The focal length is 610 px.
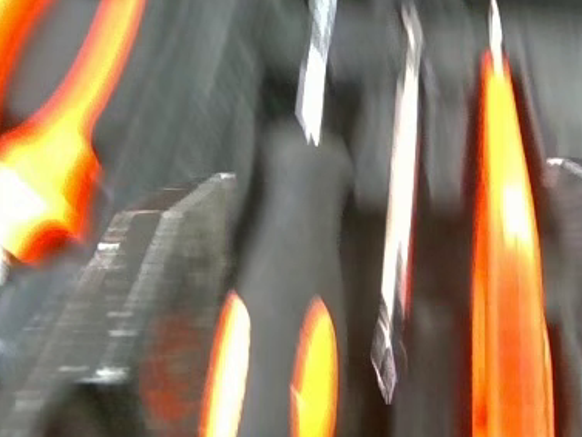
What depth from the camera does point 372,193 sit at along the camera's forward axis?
0.12m

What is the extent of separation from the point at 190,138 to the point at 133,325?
0.207 feet

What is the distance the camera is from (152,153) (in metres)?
0.12

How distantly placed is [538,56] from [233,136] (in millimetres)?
72

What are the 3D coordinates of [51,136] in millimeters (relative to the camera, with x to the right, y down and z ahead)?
(-48, -17, 126)

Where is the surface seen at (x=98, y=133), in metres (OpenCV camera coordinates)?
(-0.039, -0.018, 0.126)

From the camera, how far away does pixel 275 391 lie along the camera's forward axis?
0.10 m

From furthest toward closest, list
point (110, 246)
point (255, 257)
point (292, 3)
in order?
point (292, 3) → point (255, 257) → point (110, 246)

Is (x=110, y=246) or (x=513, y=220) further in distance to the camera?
(x=513, y=220)

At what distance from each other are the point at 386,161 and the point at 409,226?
1.6cm

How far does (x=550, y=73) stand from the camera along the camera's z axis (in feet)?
0.43

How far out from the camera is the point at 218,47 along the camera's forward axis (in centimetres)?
13.4

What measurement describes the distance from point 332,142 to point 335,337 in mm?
42

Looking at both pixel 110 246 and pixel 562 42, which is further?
pixel 562 42

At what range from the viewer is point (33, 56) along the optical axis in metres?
0.14

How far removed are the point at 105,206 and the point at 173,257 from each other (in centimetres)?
3.8

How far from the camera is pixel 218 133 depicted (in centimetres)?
12.3

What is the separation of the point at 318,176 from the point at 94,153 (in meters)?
0.04

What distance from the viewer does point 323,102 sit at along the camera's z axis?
5.29 inches

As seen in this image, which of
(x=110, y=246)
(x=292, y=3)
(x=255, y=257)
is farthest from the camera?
(x=292, y=3)

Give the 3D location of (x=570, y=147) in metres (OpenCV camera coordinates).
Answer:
(0.057, -0.014, 0.120)

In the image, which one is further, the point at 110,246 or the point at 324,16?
the point at 324,16

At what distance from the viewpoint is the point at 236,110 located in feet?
0.42
